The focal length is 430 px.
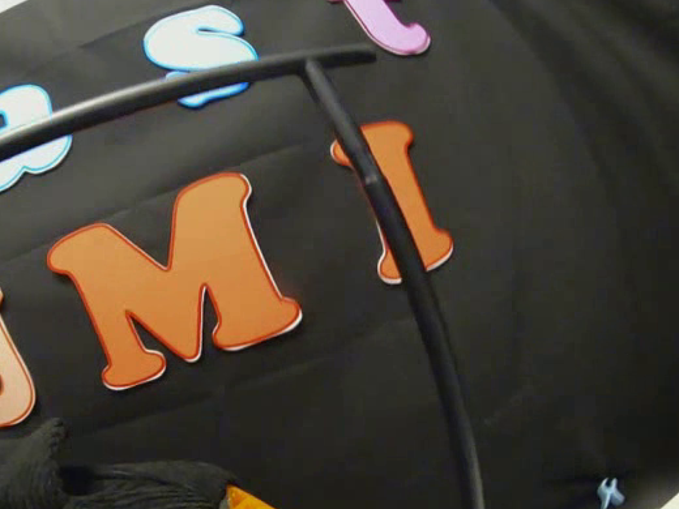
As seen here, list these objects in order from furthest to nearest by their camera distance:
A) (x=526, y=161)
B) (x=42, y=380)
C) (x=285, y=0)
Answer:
(x=526, y=161), (x=285, y=0), (x=42, y=380)

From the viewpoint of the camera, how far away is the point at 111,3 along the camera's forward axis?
2.204 feet

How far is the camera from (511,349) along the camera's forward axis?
837 millimetres

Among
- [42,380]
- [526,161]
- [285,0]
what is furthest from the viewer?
[526,161]

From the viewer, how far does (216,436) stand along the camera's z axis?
2.148 feet

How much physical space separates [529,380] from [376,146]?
0.66 metres

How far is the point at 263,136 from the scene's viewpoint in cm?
71.1

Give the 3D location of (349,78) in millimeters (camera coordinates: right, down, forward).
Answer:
(45, -397, 778)

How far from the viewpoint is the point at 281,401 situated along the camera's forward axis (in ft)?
2.26

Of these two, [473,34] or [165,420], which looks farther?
[473,34]

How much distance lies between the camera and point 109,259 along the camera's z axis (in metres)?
0.61

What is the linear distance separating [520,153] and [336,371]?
683mm

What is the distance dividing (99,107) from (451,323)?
0.73m

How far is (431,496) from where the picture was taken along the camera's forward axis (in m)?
0.80

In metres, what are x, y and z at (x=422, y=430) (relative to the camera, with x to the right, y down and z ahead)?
(0.193, 0.389, 0.774)

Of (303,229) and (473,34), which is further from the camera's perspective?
(473,34)

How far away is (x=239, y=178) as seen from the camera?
0.69 meters

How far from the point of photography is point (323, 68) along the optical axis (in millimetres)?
269

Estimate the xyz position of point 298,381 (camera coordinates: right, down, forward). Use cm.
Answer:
(-6.4, 25.2, 69.9)

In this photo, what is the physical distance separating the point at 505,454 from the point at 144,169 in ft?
3.45

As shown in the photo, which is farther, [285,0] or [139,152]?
[285,0]

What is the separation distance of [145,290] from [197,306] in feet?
0.30

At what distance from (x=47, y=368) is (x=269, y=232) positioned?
48.7 cm
